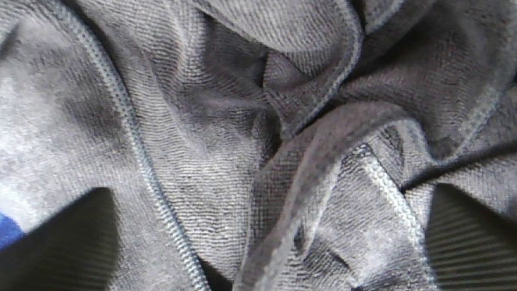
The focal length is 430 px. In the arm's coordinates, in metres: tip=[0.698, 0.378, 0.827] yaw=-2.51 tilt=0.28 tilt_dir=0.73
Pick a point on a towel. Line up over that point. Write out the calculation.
Towel: pixel (212, 87)
Spot straight below the gripper: (270, 217)
Offset right in the picture ≈ -0.034 m
Offset up in the picture ≈ 0.019 m
Picture right, in the arm's axes = (cos(yaw), sin(yaw)) = (cos(-2.51), sin(-2.51)) = (-0.807, -0.590)
Picture up, in the arm's axes = (-sin(yaw), cos(yaw)) = (0.590, -0.807)
Move = offset right × picture right + offset up × picture up = -0.034 × (-0.807, -0.590) + 0.019 × (0.590, -0.807) = (0.039, 0.005) m
New position = tip + move = (0.698, 0.378) + (0.039, 0.005) = (0.737, 0.383) m
Length of the move = √(0.039² + 0.005²) = 0.039 m
Lined up before moving (within 0.02 m)? 0.039 ≥ 0.02, so no
